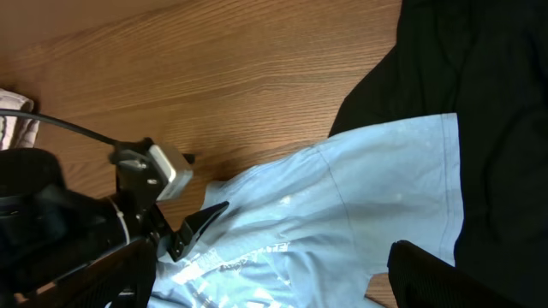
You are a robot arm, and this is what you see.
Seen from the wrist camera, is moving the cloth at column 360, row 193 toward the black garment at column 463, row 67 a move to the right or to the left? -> right
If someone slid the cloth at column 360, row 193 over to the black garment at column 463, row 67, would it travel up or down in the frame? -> up
